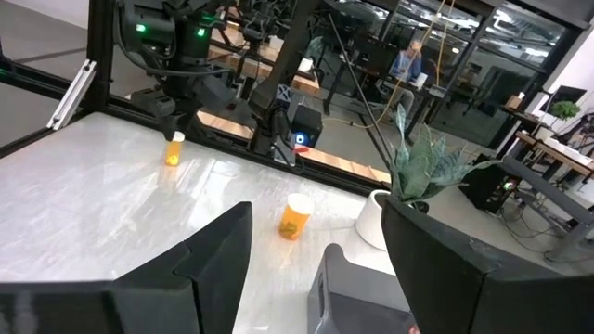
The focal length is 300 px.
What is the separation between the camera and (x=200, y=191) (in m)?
0.532

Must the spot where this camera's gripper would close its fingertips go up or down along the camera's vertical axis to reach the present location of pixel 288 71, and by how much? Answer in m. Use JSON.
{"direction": "up", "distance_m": 0.209}

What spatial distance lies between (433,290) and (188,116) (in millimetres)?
523

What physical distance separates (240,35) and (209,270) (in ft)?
7.043

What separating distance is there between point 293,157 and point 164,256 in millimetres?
642

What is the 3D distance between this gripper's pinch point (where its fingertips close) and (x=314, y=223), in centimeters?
46.2

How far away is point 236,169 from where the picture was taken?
634 millimetres

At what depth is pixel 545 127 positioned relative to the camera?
10.841 feet

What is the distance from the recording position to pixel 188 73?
1.472 ft

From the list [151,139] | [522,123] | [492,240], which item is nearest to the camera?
[151,139]

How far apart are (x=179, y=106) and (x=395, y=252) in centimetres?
46.5

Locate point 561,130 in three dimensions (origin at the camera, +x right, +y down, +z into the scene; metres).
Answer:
(2.857, -0.397, 3.221)

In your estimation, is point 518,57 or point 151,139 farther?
point 518,57

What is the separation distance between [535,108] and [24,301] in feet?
15.667

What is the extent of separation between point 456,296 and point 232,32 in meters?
2.187

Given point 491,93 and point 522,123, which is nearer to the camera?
point 522,123

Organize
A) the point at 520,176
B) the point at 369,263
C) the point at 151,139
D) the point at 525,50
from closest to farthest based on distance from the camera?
the point at 369,263 < the point at 151,139 < the point at 520,176 < the point at 525,50

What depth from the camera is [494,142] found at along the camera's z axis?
440.1 centimetres

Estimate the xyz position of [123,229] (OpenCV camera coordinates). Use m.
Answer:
(-0.235, 0.085, 0.405)

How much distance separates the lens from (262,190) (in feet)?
1.971

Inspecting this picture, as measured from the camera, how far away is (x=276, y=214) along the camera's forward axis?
0.547 meters

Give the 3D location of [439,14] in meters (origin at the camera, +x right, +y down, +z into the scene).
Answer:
(1.879, -2.018, 3.937)

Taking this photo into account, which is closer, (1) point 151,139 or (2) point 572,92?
(1) point 151,139

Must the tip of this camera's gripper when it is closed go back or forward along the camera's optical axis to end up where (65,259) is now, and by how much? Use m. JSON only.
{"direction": "forward", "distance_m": 0.231}

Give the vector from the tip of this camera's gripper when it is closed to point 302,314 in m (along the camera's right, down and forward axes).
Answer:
(-0.004, 0.171, 0.275)

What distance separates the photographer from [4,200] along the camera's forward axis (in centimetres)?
38.1

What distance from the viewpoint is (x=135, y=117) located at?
25.99 inches
